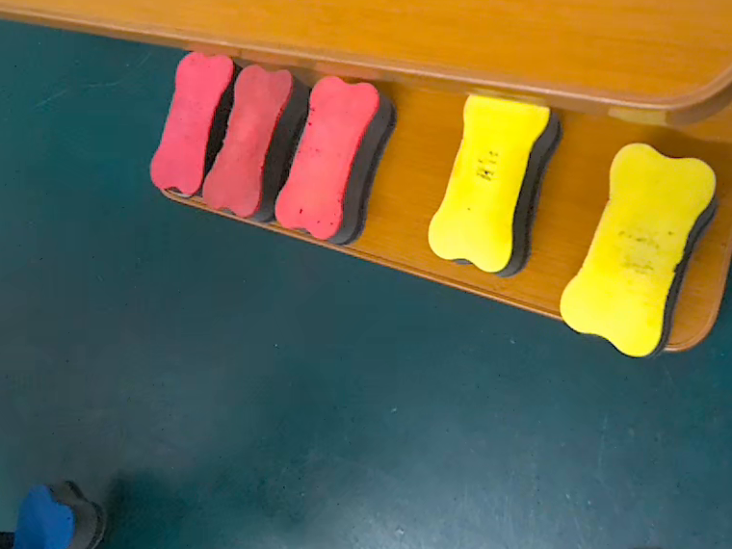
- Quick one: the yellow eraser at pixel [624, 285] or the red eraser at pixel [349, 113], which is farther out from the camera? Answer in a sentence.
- The farther one is the red eraser.
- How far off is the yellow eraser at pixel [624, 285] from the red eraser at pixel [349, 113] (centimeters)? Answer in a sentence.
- It comes to 14.4 cm.
